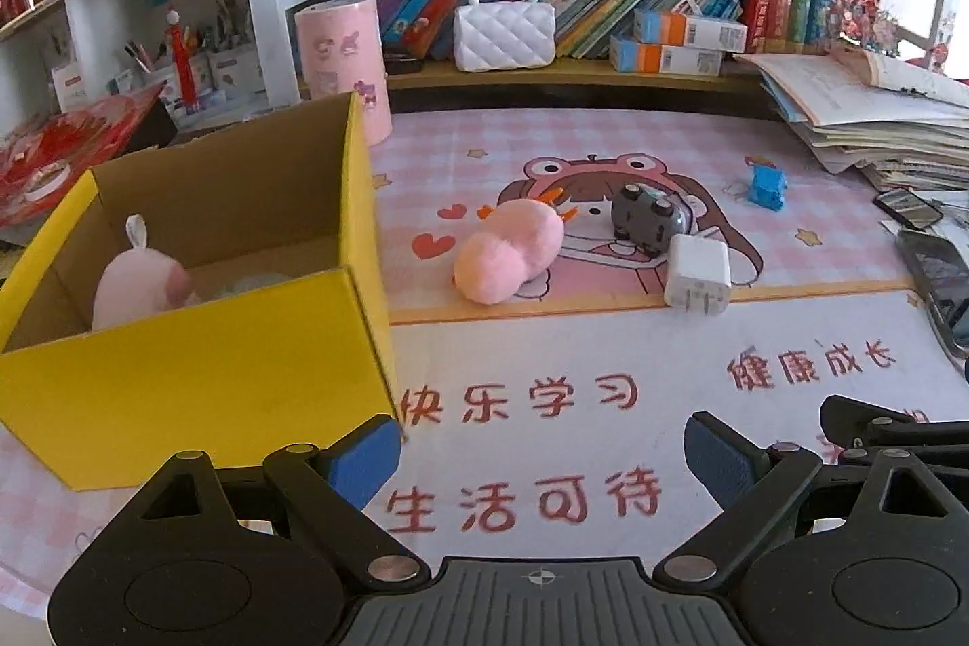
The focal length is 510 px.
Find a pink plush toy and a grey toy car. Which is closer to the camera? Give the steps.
Pink plush toy: at (509, 251), depth ≈ 31.7 cm
Grey toy car: at (645, 220), depth ≈ 37.3 cm
Compare the depths: 31.7 < 37.3
Closer: pink plush toy
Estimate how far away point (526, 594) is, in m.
0.055
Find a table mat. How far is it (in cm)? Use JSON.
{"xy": [543, 373], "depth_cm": 29.6}
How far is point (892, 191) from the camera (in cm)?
47.9
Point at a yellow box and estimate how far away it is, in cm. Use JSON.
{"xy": [204, 387], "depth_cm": 18.3}
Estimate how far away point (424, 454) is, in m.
0.253
